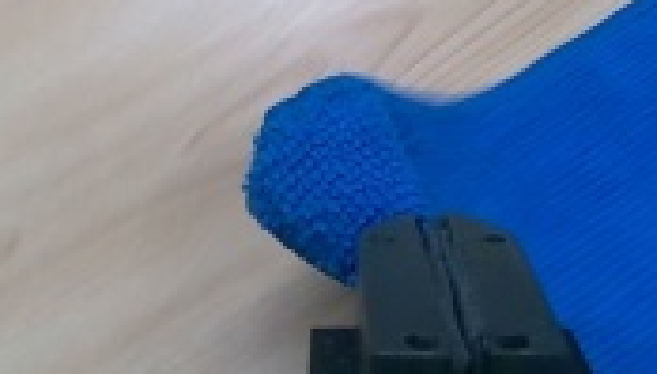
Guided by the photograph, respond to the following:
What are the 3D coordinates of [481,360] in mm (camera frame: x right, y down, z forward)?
(15, 17, 78)

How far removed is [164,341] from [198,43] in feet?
0.237

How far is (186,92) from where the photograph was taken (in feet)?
0.581

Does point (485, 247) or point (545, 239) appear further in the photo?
point (545, 239)

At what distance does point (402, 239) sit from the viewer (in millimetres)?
106

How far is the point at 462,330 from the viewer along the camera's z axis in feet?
0.282

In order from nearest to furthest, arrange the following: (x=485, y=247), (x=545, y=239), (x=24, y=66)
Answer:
1. (x=485, y=247)
2. (x=545, y=239)
3. (x=24, y=66)

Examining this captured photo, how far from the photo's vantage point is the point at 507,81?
177mm

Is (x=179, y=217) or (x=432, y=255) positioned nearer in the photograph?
(x=432, y=255)

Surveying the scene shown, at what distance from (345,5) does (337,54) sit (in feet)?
0.052

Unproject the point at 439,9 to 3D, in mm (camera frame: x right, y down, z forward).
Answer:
(26, -40, 190)

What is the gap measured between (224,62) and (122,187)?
38 millimetres

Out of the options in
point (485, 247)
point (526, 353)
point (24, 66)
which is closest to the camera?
point (526, 353)

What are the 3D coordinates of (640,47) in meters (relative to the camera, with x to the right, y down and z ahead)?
(0.069, -0.031, 0.181)

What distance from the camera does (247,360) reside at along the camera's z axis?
0.463 ft

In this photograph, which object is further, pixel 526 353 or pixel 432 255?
pixel 432 255

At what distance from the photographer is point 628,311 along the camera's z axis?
5.40 inches

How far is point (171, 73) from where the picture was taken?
0.180 metres

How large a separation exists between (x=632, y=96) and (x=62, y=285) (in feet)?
0.396

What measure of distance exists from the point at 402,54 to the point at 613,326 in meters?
0.077

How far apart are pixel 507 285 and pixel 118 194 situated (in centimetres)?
9.5

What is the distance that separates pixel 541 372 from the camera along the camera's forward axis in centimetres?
7.7

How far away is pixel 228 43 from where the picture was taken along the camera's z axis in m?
0.185
